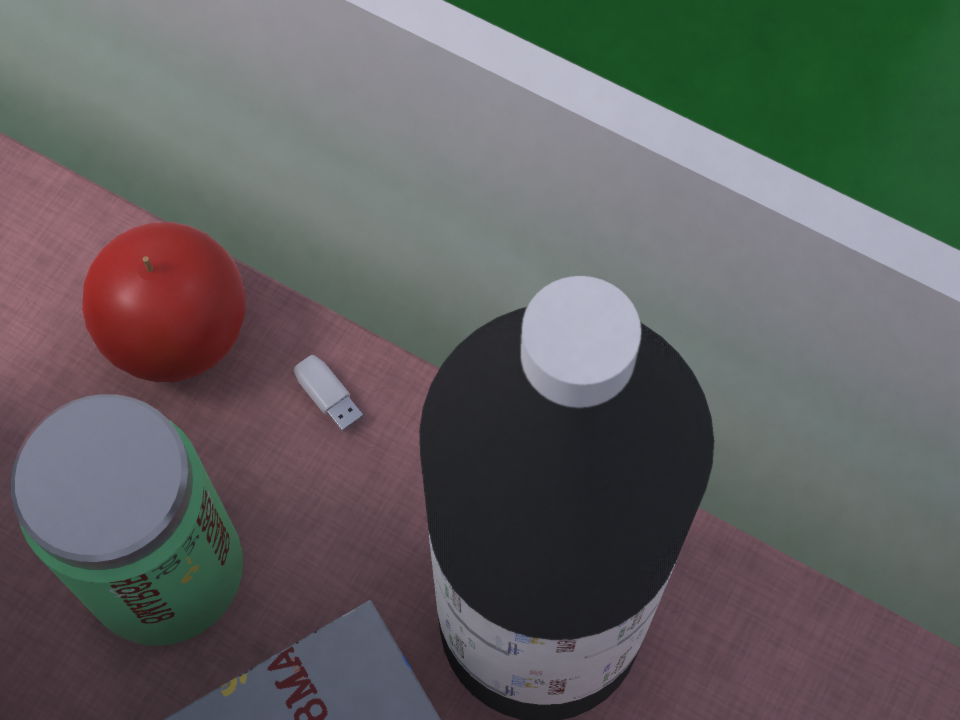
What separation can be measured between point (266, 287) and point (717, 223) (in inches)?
8.83

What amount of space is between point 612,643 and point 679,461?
126 millimetres

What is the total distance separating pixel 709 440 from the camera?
466 millimetres

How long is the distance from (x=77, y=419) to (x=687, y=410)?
0.244m

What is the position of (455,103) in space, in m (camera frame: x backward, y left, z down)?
(-0.676, 0.010, -0.110)

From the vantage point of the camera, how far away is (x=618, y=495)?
43.6cm

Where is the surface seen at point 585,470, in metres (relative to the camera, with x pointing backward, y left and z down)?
(-0.427, -0.029, 0.030)

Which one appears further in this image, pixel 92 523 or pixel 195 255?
pixel 195 255

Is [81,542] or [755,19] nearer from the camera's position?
[81,542]

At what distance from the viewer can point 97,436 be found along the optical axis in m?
0.579

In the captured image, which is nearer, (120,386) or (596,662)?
(596,662)

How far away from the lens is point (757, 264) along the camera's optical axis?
65.5 cm

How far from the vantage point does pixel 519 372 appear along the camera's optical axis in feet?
1.368

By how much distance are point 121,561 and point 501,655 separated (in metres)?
0.141

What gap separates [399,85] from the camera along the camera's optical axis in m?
0.689

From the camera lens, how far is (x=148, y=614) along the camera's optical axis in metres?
0.626

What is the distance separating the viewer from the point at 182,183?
3.077ft
